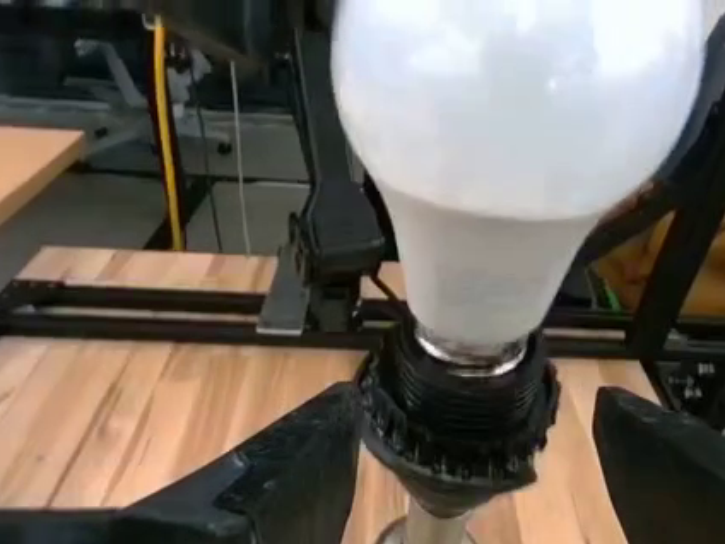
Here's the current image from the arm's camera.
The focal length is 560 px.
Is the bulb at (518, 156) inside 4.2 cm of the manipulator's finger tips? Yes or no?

no

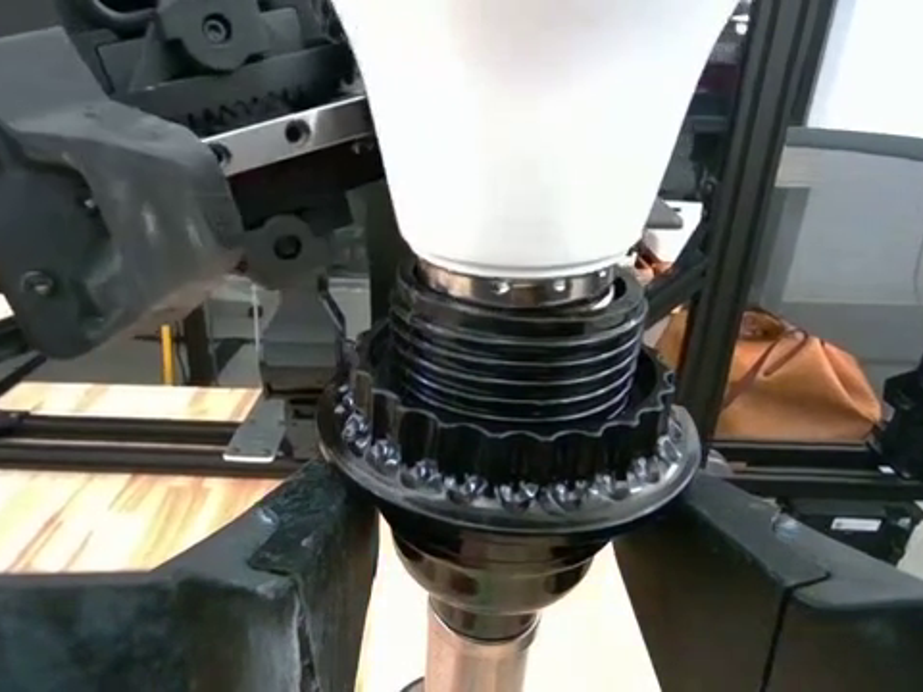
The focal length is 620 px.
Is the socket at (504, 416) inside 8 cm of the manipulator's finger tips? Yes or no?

yes

